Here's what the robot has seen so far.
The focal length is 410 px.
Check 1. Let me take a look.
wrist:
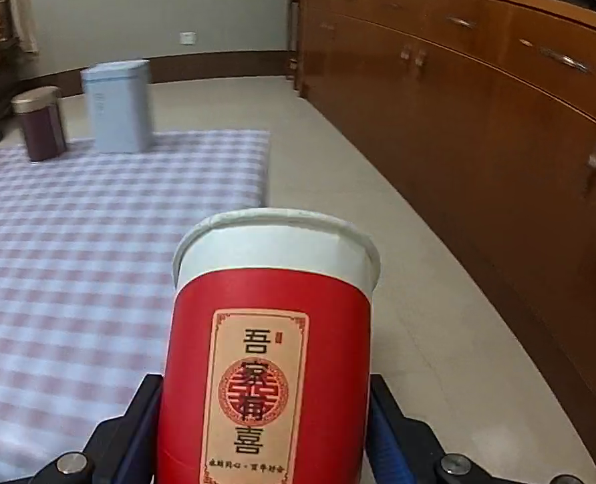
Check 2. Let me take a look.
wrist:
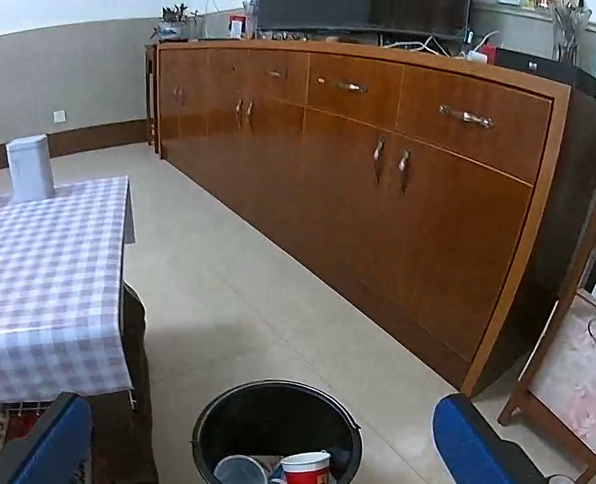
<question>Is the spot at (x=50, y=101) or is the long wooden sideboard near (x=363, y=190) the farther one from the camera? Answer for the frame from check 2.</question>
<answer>spot at (x=50, y=101)</answer>
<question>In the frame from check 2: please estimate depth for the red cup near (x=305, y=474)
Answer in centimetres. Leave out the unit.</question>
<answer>53.0</answer>
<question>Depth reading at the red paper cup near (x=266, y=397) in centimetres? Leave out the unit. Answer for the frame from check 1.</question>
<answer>8.3</answer>
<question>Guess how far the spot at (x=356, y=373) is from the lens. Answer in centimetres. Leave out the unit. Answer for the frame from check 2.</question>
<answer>100.2</answer>
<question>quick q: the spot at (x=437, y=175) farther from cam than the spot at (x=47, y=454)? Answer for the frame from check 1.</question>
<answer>Yes.</answer>
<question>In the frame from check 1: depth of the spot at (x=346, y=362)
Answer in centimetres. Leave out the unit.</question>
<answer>9.3</answer>
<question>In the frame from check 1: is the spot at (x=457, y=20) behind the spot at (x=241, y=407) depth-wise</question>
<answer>Yes.</answer>
